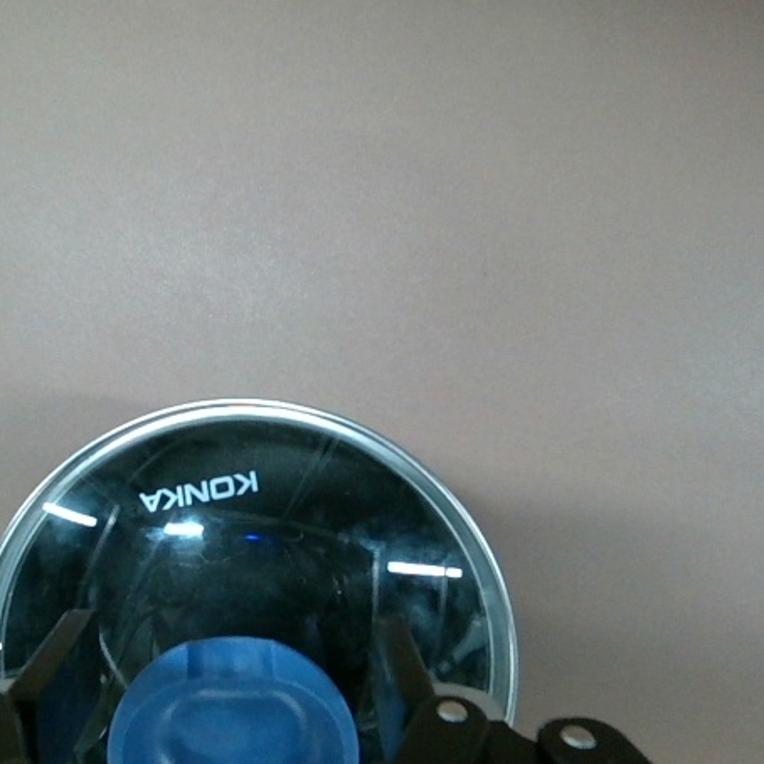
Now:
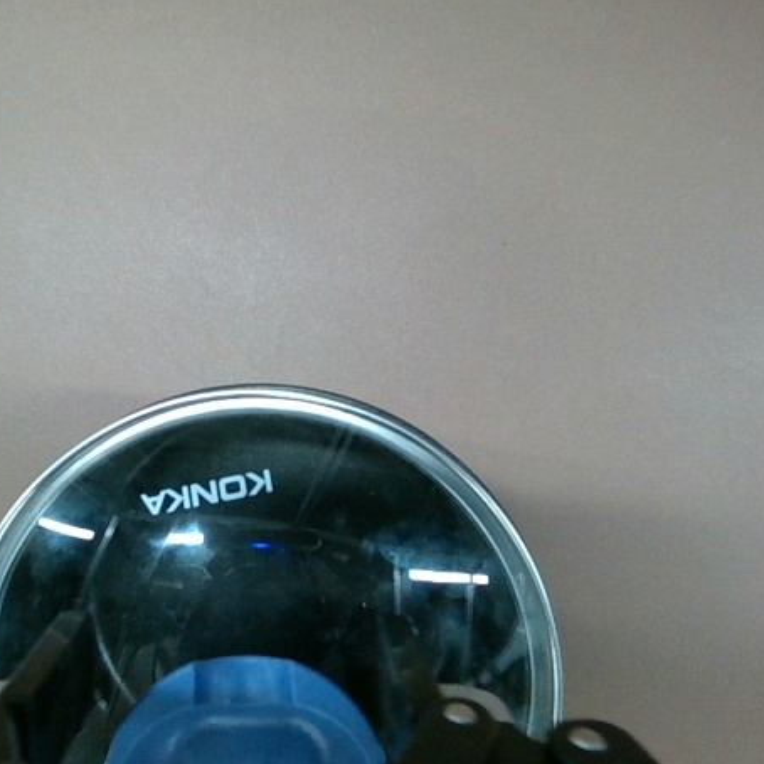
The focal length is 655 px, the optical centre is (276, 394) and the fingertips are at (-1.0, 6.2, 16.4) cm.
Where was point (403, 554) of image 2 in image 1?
[375, 547]
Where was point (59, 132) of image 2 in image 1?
[74, 153]
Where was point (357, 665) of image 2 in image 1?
[333, 646]
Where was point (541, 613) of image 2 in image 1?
[500, 604]
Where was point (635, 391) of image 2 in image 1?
[602, 413]
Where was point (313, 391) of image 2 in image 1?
[303, 404]
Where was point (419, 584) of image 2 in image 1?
[390, 574]
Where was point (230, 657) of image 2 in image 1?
[220, 638]
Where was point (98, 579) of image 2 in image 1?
[99, 570]
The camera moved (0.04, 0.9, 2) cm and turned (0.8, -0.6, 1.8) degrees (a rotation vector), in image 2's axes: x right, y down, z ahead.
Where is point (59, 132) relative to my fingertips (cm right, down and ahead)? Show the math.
In image 1: (74, 153)
Lens distortion: small
Corrected for the turn = (74, 153) rotated by (-0.8, 0.6, -1.8) degrees = (75, 170)
Shift in y = 170 − 132 = 38 px
Pixels from centre = 170 − 394 = -224 px
Depth = (focal length × move down − pixels from centre × move ahead) / shift = (655 × 0.9 − (-224) × 2) / 38 = (589.5 − (-448)) / 38 = 1037.5 / 38 = 27.3 cm
Right of the camera = (x − centre x) × depth / focal length = (59 − 276) × 27.3 / 655 = -9.0 cm
Down from the camera = (y − centre y) × depth / focal length = (132 − 394) × 27.3 / 655 = -10.9 cm
Offset = (right, down, depth) − fingertips = (-9.0, -10.9, 27.3) − (-1.0, 6.2, 16.4) = (-8.0, -17.1, 10.9) cm
If I closed now, would that point be between the fingertips? no
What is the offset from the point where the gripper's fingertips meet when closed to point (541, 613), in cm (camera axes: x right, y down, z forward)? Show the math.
In image 1: (500, 604)
Lens distortion: small
Corrected for the turn = (500, 604) rotated by (-0.8, 0.6, -1.8) degrees = (515, 608)
Shift in x = 515 − 541 = -26 px
Pixels from centre = 515 − 276 = 239 px
Depth = (focal length × move right − pixels from centre × move ahead) / shift = (655 × 0.04 − 239 × 2) / (-26) = (26.2 − 478) / (-26) = -451.8 / (-26) = 17.4 cm
Right of the camera = (x − centre x) × depth / focal length = (541 − 276) × 17.4 / 655 = 7.0 cm
Down from the camera = (y − centre y) × depth / focal length = (613 − 394) × 17.4 / 655 = 5.8 cm
Offset = (right, down, depth) − fingertips = (7.0, 5.8, 17.4) − (-1.0, 6.2, 16.4) = (8.0, -0.4, 1.0) cm
If I closed now, would that point be between the fingertips? no
